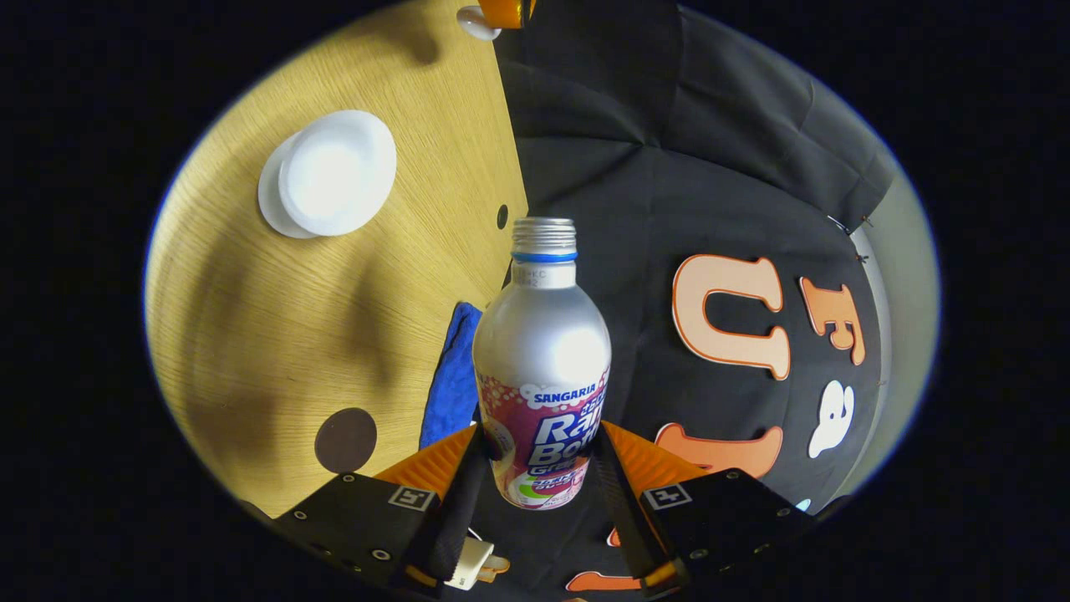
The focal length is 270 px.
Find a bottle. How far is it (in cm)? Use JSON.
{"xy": [540, 345], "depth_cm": 8.5}
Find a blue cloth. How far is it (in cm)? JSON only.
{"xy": [455, 398], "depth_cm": 35.5}
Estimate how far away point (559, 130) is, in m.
0.520
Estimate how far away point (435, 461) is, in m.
0.087
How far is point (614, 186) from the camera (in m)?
0.526
